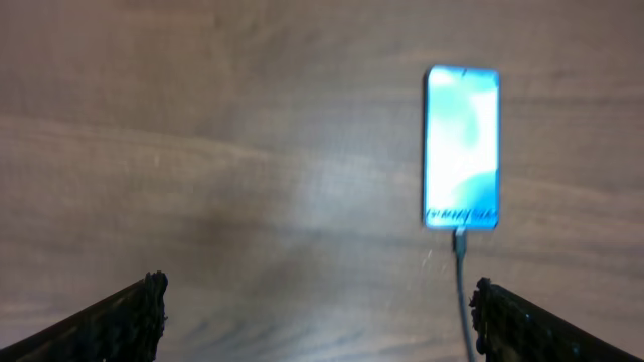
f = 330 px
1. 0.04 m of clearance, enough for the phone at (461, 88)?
No
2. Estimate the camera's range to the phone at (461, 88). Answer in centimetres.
~32.2 cm
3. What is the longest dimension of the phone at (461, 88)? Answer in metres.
~0.158 m
